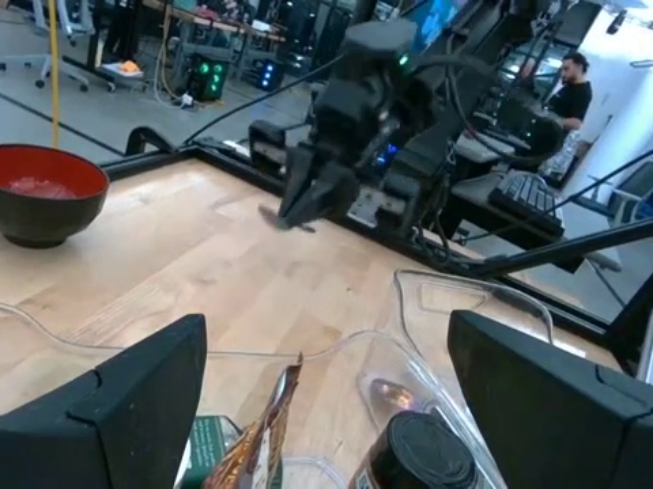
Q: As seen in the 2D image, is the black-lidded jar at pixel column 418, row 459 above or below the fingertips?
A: Below.
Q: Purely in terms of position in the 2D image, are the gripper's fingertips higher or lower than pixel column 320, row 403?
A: Higher.
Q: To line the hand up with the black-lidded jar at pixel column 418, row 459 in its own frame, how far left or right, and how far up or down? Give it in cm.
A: 4.9 centimetres to the right / 9.8 centimetres down.
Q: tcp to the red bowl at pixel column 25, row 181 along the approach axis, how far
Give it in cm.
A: 31.6 centimetres.
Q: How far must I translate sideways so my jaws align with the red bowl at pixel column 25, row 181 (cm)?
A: 25.8 centimetres to the left.
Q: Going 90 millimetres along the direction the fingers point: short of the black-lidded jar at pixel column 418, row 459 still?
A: Nope.
